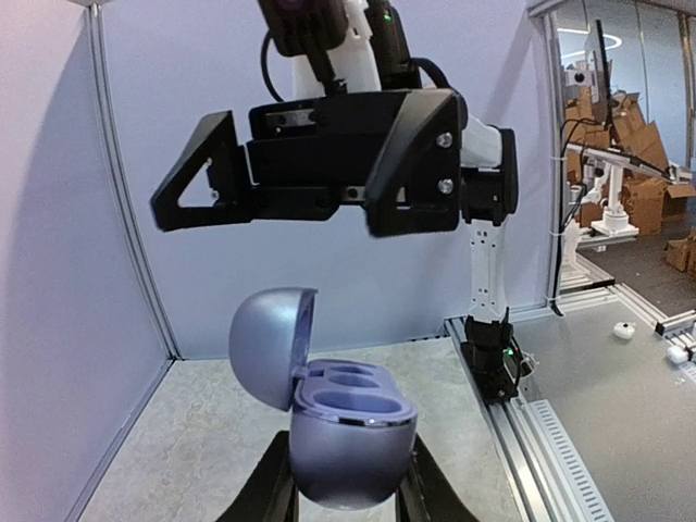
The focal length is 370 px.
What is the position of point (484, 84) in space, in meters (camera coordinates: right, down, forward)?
(0.298, -0.366, 0.698)

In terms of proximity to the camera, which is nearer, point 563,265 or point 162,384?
point 162,384

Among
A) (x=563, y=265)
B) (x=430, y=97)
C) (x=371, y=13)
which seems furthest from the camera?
(x=563, y=265)

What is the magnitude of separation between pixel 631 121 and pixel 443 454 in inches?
166.32

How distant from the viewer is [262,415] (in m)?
0.664

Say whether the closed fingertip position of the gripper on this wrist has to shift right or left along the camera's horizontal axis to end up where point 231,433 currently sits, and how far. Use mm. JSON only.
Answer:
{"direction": "left", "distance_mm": 216}

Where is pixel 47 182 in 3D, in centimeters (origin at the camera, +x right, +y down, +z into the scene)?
(-57.0, -14.0, 54.2)

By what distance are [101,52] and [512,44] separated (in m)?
0.949

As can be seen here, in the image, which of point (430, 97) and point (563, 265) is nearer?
point (430, 97)

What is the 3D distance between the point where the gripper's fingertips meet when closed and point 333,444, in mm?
32

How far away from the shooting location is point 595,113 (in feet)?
2.096

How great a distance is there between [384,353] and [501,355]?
266mm

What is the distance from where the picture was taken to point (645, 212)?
2.961 meters

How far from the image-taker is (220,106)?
72.8 cm

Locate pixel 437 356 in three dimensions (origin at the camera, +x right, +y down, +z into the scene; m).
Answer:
(0.202, 0.219, 0.772)

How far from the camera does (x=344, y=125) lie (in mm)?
174

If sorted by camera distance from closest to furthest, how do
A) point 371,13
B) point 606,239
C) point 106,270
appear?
1. point 371,13
2. point 106,270
3. point 606,239

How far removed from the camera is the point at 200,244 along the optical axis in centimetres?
83.8

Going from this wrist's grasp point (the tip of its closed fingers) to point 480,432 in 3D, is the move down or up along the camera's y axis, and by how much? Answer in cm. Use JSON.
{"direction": "down", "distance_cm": 24.5}

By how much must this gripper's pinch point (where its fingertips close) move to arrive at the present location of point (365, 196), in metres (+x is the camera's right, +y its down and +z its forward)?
(0.006, -0.071, 0.019)

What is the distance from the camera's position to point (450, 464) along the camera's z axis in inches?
19.61

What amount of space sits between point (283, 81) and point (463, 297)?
25.84 inches

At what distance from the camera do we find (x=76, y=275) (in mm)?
614

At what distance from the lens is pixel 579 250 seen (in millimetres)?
1188

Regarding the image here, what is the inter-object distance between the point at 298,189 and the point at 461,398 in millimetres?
585

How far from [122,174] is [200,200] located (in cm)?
22.0

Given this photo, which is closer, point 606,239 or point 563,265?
point 563,265
